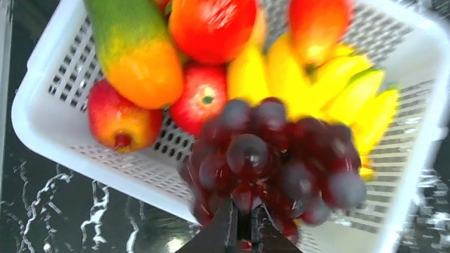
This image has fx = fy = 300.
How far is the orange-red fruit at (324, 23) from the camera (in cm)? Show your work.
Actual span: about 5.4 cm
Edge pixels: (289, 23), (349, 23)
Span in pixels = 349 - 289 = 60 px
Distance from the camera = focal length * actual span / span in pixels = 300 * 5.4 / 60 = 27.0 cm
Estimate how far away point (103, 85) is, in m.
0.28
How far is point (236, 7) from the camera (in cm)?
23.2
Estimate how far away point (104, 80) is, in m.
0.29
